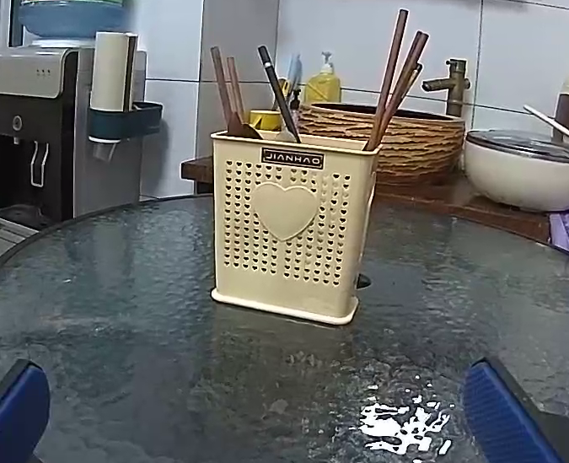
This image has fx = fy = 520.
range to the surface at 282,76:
1.49 metres
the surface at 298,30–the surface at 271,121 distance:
0.31 metres
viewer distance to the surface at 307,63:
1.45 metres
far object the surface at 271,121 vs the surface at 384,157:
the surface at 271,121
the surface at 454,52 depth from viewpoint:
1.28 metres
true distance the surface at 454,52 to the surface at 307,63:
0.43 metres
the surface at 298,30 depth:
1.44 metres
